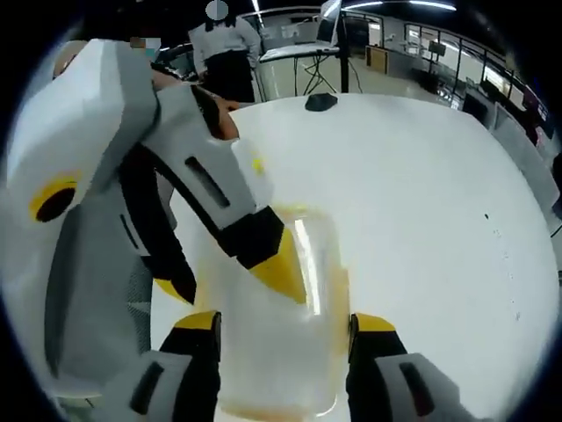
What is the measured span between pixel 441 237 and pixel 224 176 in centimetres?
27.7

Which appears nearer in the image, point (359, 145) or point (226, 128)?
point (226, 128)

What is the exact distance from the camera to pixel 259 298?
197 mm

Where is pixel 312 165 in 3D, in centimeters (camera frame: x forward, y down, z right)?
(29.2, -9.4, 5.0)

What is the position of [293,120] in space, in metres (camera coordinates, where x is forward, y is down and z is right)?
(0.385, -0.238, 0.028)

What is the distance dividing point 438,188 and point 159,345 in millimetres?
499

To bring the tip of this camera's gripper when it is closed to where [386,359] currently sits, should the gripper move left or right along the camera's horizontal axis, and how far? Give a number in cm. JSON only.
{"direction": "right", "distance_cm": 2.8}

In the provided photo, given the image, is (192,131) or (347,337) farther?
(347,337)

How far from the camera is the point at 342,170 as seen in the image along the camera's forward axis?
278mm

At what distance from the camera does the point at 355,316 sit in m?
0.09

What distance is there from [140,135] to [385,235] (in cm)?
25.2

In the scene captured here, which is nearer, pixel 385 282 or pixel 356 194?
pixel 385 282

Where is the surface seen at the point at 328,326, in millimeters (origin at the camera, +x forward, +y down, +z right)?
(169, 109, 49)

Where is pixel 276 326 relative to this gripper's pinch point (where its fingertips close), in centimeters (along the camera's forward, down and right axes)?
(5.0, 5.6, -1.7)

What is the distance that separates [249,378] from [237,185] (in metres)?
0.20

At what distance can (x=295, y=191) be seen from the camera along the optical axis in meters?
0.27

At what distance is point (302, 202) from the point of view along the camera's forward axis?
255mm

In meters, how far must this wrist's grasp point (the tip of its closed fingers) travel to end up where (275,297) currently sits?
0.07

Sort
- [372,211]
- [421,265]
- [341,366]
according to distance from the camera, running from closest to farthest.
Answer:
[341,366]
[421,265]
[372,211]

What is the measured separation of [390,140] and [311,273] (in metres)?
0.31

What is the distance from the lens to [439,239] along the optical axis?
188mm

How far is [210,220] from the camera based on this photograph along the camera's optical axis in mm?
77

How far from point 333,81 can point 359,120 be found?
2819 millimetres

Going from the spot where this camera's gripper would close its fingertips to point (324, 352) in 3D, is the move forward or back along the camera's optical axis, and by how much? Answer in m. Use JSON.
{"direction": "forward", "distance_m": 0.027}

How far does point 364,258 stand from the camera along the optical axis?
0.20 m

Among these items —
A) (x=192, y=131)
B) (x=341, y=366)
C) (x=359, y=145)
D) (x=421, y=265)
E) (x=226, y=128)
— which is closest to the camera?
(x=192, y=131)

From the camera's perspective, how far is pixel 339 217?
0.23 metres
